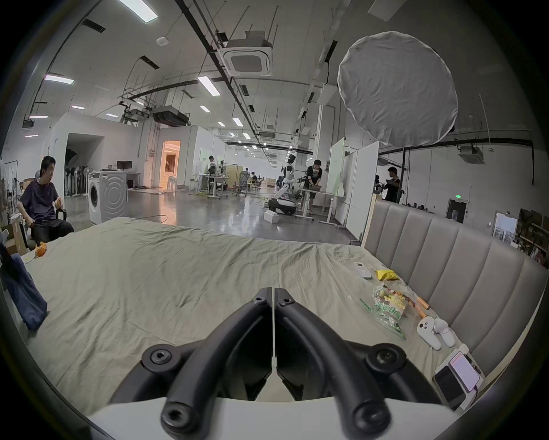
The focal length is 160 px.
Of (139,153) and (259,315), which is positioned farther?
(139,153)

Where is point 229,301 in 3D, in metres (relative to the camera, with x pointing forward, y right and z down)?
(0.443, -0.138, 0.246)

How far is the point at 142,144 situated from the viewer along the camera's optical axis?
16.413 ft

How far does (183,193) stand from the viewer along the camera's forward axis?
213.87 inches

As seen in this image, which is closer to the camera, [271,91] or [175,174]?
[271,91]

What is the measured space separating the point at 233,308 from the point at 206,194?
5592 mm

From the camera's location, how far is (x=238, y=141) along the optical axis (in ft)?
22.57

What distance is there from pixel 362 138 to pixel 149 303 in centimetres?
758.3

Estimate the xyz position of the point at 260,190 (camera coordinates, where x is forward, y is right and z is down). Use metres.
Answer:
(6.740, -0.594, -1.267)

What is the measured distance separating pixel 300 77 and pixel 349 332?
6784 mm

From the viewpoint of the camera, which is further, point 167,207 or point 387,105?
point 167,207

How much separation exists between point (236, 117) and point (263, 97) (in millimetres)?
1515

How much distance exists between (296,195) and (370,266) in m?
3.89

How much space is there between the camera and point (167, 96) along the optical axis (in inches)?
177.97

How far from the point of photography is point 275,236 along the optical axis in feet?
8.32

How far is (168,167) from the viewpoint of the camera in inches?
241.69

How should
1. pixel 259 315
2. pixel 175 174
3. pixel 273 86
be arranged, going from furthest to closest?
pixel 175 174 > pixel 273 86 > pixel 259 315

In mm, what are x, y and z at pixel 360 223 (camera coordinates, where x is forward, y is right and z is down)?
(2605, 1518, 64)

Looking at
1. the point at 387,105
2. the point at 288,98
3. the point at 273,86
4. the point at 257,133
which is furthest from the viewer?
the point at 257,133

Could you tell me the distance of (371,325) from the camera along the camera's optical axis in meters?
0.37

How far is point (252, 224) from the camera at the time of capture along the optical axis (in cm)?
306.3

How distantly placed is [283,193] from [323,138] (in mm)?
3015

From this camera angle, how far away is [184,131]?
579.1 cm
